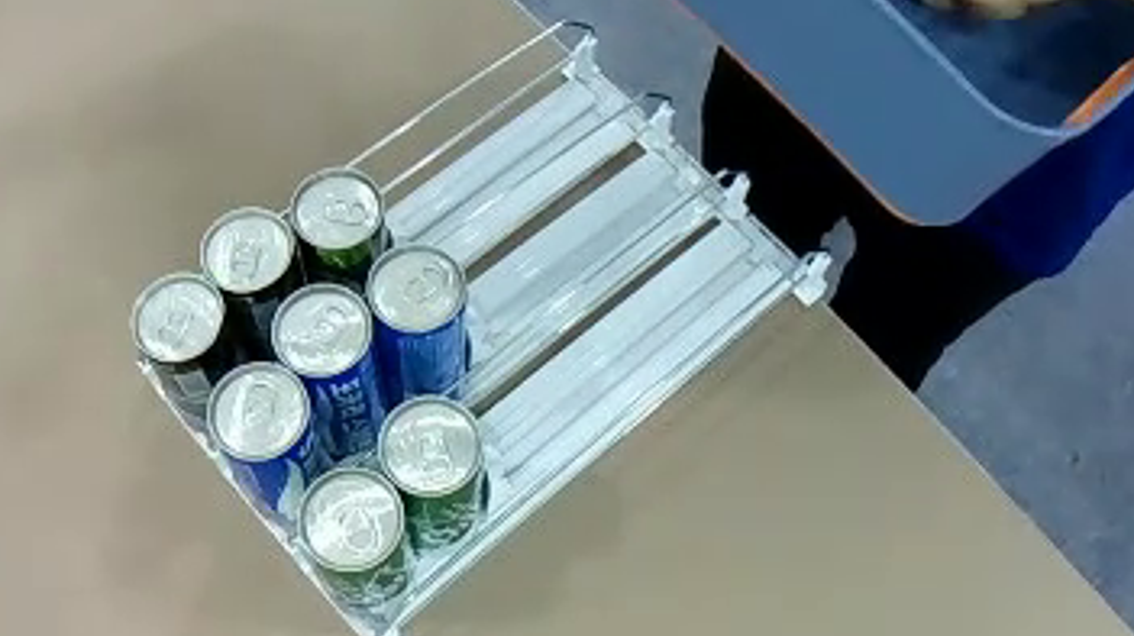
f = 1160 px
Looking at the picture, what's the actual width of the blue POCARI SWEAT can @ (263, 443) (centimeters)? It's about 4.5 cm across.
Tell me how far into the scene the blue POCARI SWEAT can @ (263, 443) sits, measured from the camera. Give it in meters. Depth: 0.551 m.
